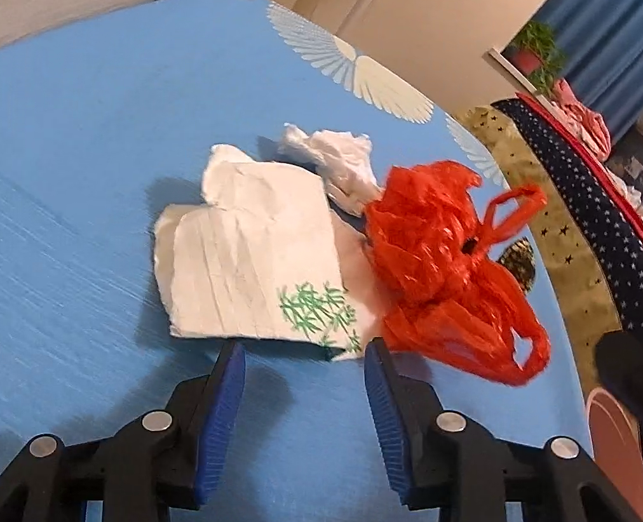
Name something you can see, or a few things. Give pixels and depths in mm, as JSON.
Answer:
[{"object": "crumpled white tissue", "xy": [333, 153], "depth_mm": 220}, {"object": "white paper wrapper", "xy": [250, 261], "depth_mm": 137}, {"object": "vivid red plastic bag", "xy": [441, 268], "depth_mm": 169}]

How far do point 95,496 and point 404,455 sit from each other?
0.065 m

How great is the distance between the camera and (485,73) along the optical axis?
1389mm

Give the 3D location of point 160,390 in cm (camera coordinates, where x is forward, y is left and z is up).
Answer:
(10.9, 4.9, -4.0)

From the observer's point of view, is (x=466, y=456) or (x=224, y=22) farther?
(x=224, y=22)

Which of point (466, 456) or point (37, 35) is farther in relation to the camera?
point (37, 35)

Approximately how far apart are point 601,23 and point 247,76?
247.8 cm

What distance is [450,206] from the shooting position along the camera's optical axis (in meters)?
0.178

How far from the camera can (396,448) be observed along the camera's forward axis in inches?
3.04

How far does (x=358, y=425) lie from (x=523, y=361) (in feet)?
0.546

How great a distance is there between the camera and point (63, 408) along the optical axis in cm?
8.7

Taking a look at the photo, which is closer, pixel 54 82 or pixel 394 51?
pixel 54 82

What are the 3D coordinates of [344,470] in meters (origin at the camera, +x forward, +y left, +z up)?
(0.127, -0.009, -0.076)

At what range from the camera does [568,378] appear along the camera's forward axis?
252mm

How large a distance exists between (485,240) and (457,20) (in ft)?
4.825

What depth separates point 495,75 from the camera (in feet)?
4.551

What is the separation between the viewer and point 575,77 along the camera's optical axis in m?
1.792

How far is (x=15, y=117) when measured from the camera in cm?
12.4
